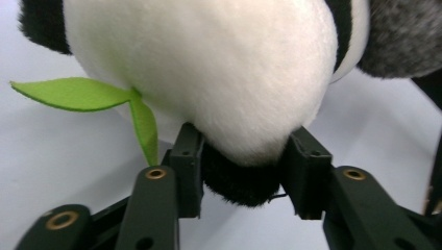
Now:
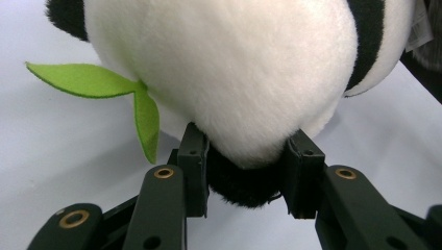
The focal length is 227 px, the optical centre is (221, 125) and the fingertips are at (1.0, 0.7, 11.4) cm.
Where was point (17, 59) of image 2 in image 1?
[2, 81]
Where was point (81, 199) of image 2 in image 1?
[71, 200]
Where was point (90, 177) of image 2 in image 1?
[79, 180]
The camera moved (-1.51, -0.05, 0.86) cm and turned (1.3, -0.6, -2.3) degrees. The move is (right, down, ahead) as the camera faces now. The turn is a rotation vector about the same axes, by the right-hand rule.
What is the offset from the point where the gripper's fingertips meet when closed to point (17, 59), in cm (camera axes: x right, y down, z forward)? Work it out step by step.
Match in image 1: (2, 81)
Lens distortion: too large to triangulate
Estimated depth: about 13.5 cm
Right of the camera: about -12.3 cm
Down from the camera: about -3.9 cm
From the fingertips = (right, down, depth) - fingertips = (-12.3, -3.9, 13.5) - (1.0, 0.7, 11.4) = (-13.3, -4.6, 2.1) cm
Between the fingers? no
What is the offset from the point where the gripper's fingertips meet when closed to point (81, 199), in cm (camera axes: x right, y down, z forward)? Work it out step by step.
Match in image 1: (71, 200)
Lens distortion: too large to triangulate
Estimated depth: about 12.0 cm
Right of the camera = (x - centre x) * depth / focal length = (81 - 221) * 12.0 / 227 = -7.4 cm
Down from the camera = (y - centre y) * depth / focal length = (199 - 125) * 12.0 / 227 = 3.9 cm
From the fingertips = (right, down, depth) - fingertips = (-7.4, 3.9, 12.0) - (1.0, 0.7, 11.4) = (-8.4, 3.2, 0.6) cm
Between the fingers? no
